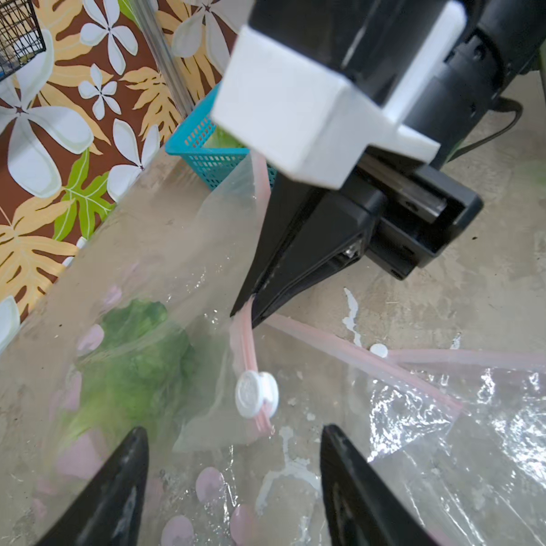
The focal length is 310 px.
### Is the robot's tool lined up with the blue basket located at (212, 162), allowing 20 millimeters of error? Answer yes or no.
No

